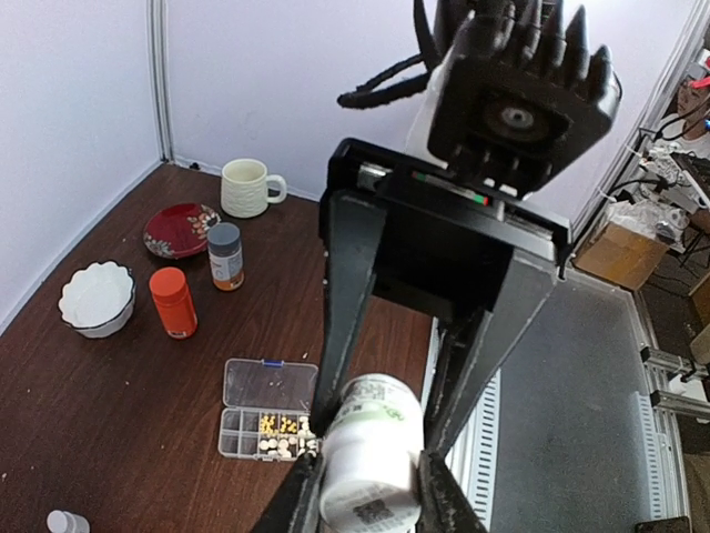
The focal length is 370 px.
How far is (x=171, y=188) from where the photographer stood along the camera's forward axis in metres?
0.749

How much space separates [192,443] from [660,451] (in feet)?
2.641

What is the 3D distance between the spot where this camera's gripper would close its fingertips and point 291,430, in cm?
40.3

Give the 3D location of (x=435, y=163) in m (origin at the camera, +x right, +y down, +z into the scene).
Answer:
(0.027, -0.043, 0.136)

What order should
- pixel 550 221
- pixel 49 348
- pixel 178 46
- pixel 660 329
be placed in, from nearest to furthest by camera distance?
pixel 550 221, pixel 49 348, pixel 178 46, pixel 660 329

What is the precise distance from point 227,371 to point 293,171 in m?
0.517

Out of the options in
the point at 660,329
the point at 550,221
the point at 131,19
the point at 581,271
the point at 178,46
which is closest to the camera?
the point at 550,221

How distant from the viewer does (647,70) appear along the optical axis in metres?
0.480

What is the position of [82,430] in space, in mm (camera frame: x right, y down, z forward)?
(-391, 211, 385)

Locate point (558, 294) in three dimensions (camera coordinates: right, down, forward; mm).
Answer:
(423, 38, 744)

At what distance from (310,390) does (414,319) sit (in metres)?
0.228

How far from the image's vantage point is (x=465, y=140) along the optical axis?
86 millimetres

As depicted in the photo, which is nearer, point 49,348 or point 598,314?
point 49,348

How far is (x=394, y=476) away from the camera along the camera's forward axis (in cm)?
7.8

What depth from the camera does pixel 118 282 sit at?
0.532 metres

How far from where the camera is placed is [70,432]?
0.376 metres

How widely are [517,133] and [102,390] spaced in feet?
1.903

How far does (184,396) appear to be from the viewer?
0.461 m

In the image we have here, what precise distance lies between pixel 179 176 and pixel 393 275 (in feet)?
2.637

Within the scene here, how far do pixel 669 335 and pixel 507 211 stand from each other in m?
2.679

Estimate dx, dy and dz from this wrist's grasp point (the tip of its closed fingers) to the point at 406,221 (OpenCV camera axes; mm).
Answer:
(13, -73, 37)

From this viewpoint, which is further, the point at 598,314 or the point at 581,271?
the point at 581,271

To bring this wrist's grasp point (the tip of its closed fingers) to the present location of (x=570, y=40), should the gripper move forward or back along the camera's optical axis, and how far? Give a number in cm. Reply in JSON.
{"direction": "back", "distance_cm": 4.1}

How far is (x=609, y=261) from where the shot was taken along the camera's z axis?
2.521 ft

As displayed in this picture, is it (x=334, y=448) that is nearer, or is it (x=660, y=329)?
(x=334, y=448)

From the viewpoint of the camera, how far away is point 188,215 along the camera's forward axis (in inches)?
27.04

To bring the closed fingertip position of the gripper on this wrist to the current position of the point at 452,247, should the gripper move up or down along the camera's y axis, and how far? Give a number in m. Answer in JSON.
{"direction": "up", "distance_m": 0.064}
